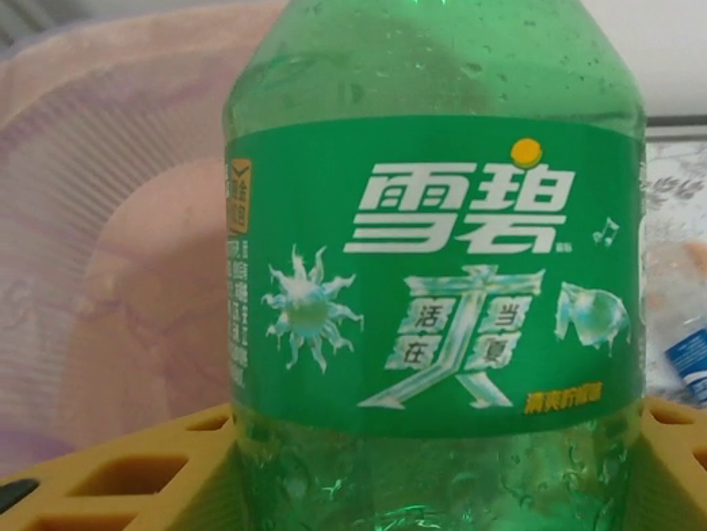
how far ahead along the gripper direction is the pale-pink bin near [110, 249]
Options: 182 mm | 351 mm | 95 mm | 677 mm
182 mm
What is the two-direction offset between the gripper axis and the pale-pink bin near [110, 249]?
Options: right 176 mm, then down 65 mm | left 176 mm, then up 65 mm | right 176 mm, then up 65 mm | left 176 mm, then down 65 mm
left 176 mm, then down 65 mm
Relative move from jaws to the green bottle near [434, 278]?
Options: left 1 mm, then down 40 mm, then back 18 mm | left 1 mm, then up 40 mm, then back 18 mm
left 1 mm, then up 40 mm, then back 18 mm
